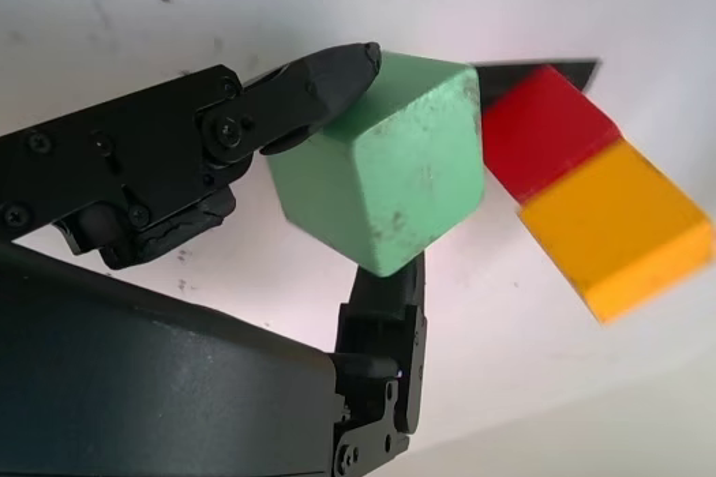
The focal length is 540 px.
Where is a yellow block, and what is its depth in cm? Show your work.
Position in the image: (623, 235)
Opposite edges: (577, 169), (665, 287)
Span in the image = √((665 − 577)² + (287 − 169)²) = 147 px
Actual span ≈ 5.2 cm
Distance from the camera = focal length × actual span ÷ span in the image = 540 × 5.2 ÷ 147 = 19.1 cm
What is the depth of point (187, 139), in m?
0.09
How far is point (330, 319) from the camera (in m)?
0.33
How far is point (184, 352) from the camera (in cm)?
6.7
